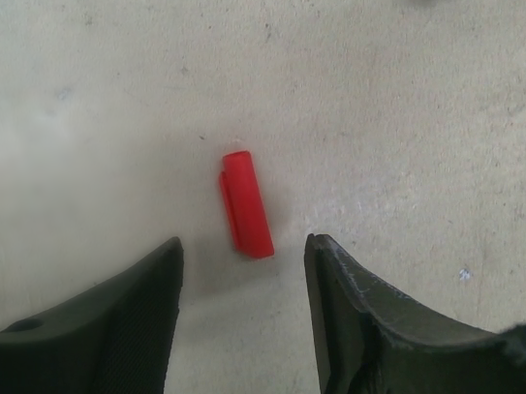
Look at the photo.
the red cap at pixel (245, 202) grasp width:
0.6 inches
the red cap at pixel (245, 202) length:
1.7 inches
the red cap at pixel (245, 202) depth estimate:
6.2 inches
